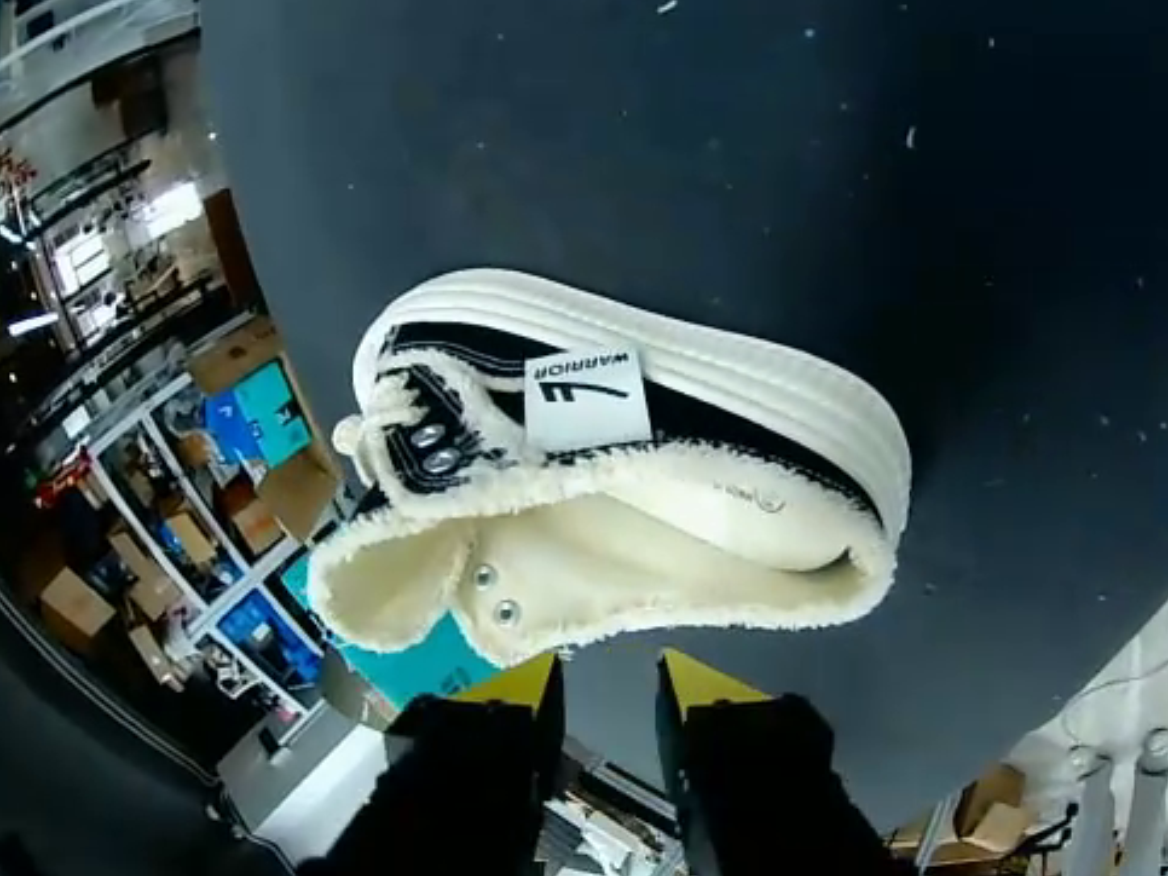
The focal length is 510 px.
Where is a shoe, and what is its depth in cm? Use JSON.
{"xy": [617, 470], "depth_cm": 12.7}
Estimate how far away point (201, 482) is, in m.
2.137
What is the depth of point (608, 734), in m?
0.558
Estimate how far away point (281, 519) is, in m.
1.466
